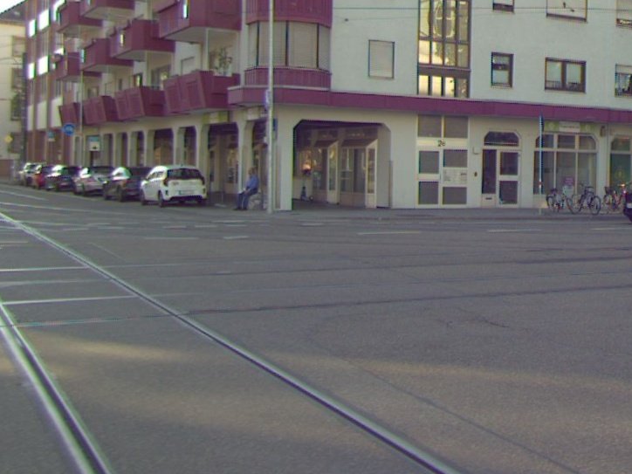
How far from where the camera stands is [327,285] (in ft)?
34.6

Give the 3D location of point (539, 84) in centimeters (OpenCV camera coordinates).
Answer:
(856, -567, 3224)

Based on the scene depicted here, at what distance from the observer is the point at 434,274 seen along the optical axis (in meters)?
11.5

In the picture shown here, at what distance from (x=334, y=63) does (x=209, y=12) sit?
5.24 meters

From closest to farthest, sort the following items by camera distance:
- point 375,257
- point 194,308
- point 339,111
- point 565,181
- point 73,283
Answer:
point 194,308
point 73,283
point 375,257
point 339,111
point 565,181

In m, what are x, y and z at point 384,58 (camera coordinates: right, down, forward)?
(2.39, -6.06, 30.34)

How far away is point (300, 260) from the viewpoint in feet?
43.4

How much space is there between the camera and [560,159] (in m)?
35.6

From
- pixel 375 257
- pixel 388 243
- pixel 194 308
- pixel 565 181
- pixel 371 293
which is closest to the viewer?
pixel 194 308

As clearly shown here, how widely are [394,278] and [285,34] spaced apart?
18.8 m

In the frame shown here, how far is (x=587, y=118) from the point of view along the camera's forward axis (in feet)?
108

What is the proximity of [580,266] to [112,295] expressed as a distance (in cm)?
637

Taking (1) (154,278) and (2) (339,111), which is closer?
(1) (154,278)

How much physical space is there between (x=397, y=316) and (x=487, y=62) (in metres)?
24.6

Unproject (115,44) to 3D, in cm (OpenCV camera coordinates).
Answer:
(-877, -840, 4153)

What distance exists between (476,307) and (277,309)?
79.9 inches

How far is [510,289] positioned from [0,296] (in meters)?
5.58

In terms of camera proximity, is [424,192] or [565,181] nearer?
[424,192]

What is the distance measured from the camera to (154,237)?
17057 millimetres

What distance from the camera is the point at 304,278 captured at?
37.4ft

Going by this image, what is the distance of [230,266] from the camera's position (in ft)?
42.1

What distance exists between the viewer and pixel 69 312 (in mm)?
9136

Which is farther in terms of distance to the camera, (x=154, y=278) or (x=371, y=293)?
(x=154, y=278)
